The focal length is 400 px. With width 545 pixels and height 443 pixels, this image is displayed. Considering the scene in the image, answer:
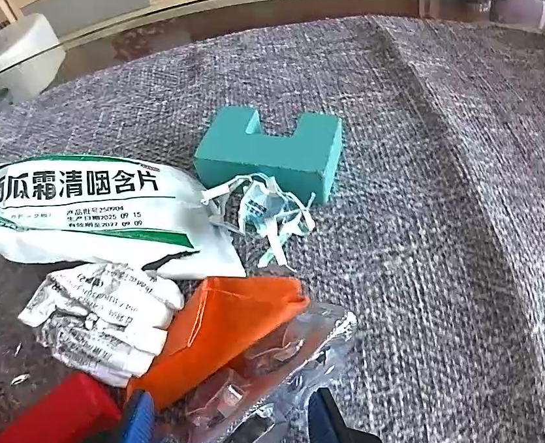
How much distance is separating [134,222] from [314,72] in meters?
0.16

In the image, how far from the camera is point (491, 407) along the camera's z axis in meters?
0.11

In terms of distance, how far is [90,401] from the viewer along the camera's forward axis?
11.0 centimetres

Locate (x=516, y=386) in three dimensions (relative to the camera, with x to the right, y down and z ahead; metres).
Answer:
(0.089, 0.052, 0.115)

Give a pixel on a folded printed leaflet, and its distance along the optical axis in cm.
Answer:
(103,323), 10.7 cm

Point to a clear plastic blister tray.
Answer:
(228, 434)

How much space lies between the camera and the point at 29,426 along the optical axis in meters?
0.11

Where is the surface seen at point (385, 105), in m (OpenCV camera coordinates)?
(0.063, -0.066, 0.213)

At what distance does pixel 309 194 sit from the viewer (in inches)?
6.64

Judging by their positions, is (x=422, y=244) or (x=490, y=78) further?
(x=490, y=78)

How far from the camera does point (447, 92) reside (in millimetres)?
212

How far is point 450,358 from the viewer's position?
12.7 centimetres

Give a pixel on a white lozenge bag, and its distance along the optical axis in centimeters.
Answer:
(91,206), 13.9 centimeters

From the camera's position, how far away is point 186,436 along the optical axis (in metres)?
0.10

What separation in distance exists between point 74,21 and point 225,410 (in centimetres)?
151.8

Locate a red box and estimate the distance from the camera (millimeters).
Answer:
[38, 434], 104 millimeters

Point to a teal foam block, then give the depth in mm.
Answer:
[267,154], 168 mm

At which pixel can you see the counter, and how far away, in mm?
(522, 263), 141 mm

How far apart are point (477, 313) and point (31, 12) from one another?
1577 millimetres

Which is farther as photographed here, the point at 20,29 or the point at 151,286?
the point at 20,29

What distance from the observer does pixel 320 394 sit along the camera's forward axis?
10.2cm

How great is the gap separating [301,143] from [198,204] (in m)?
0.05

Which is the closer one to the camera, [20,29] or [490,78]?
[490,78]
